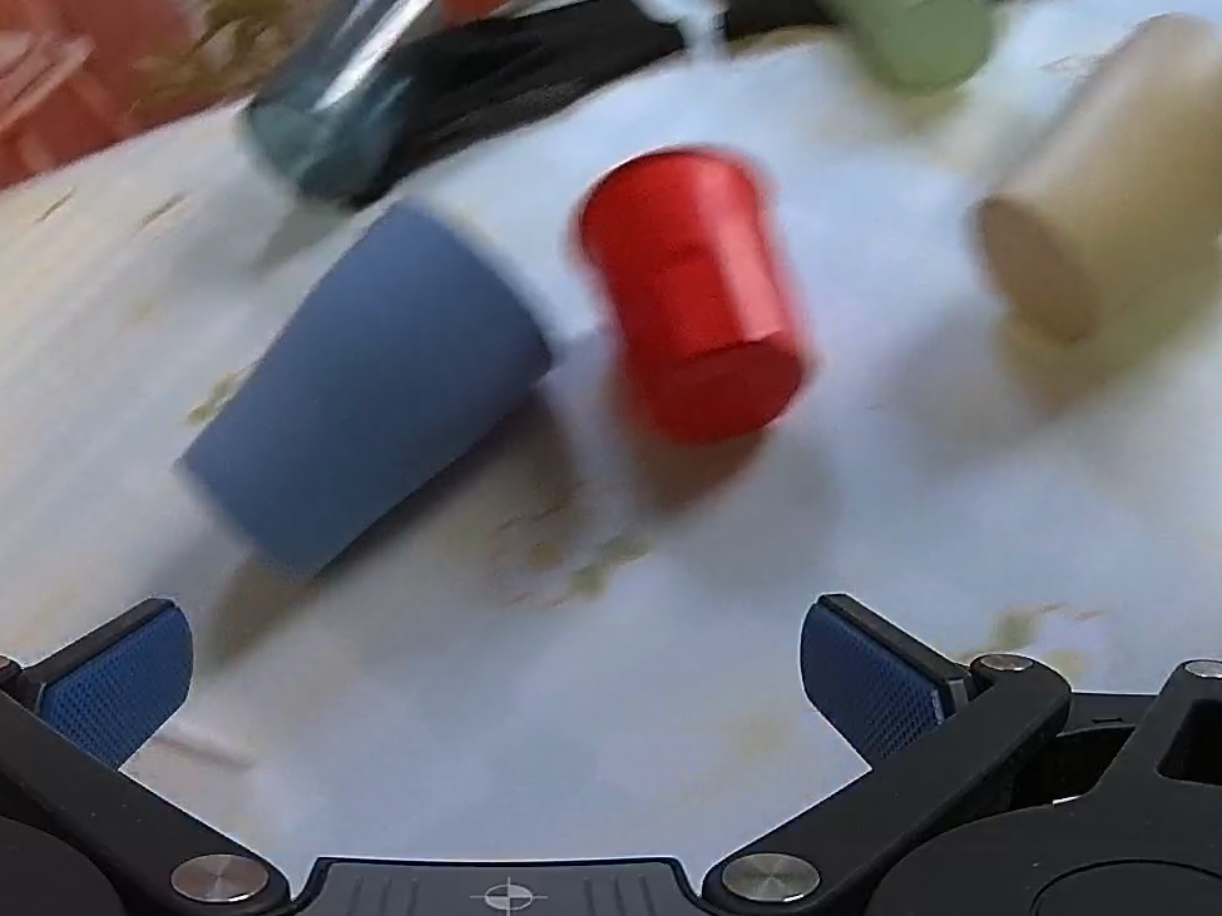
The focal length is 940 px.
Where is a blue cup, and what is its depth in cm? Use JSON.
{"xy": [372, 406], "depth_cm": 24.9}
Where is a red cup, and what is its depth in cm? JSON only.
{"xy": [698, 293], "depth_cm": 23.8}
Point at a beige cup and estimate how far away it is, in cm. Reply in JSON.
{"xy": [1124, 181], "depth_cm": 21.1}
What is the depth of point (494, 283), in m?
0.253
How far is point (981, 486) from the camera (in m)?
0.228
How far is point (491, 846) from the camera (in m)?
0.208
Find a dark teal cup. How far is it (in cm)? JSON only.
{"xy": [341, 93], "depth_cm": 37.0}
